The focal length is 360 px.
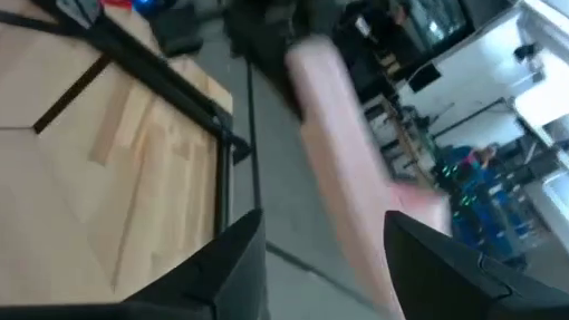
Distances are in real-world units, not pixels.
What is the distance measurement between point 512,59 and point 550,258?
2.412m

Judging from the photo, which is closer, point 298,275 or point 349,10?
point 349,10

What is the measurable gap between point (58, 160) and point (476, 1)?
4727 mm

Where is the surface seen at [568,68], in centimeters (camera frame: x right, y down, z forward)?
(304.5, -98.2, 373.3)

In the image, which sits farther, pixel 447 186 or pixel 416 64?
pixel 416 64

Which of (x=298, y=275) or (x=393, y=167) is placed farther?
(x=393, y=167)

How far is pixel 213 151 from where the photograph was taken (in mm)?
685

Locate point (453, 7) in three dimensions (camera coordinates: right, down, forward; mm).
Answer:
(1946, -1759, 4081)

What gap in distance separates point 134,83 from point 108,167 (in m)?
0.191

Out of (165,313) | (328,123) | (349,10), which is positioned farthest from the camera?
(349,10)

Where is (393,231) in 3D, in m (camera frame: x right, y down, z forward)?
(0.029, 0.019, 0.096)

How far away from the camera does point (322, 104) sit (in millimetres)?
238

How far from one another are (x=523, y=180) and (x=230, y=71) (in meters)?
3.536

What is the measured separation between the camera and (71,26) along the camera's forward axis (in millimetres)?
541

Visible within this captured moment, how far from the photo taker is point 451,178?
11.829ft

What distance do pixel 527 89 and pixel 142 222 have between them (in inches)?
182.54

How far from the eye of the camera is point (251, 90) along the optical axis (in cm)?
341.4

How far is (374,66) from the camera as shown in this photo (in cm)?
430.8

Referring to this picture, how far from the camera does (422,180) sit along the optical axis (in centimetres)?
338.3

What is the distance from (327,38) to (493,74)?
4558 mm

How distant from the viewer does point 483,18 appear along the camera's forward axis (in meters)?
4.016

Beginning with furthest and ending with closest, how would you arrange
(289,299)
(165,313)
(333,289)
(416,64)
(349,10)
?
(416,64) → (333,289) → (289,299) → (349,10) → (165,313)

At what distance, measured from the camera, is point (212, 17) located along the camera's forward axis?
23.6 cm
